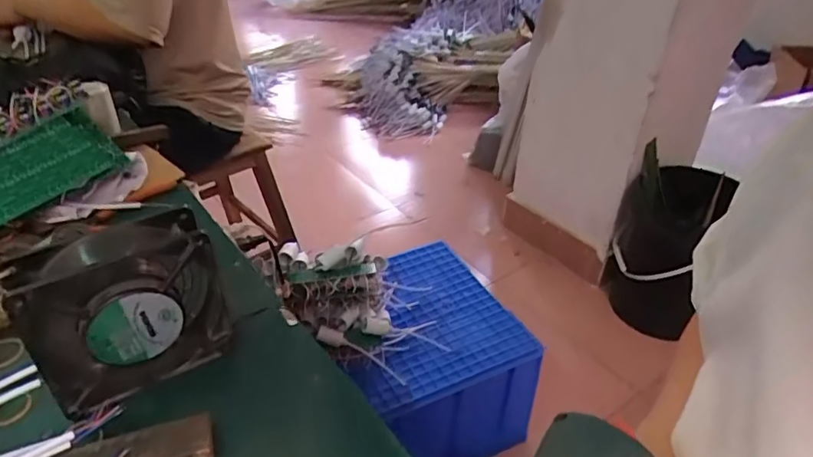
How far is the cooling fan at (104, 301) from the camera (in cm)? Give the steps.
Endpoints: (25, 347), (216, 262)
Physical size: about 14.6 cm
Apparent size = sqrt((216 - 25)^2 + (347 - 262)^2) = 209 px
Focal length: about 560 px
Distance = focal length * physical size / apparent size = 560 * 14.6 / 209 = 39.1 cm
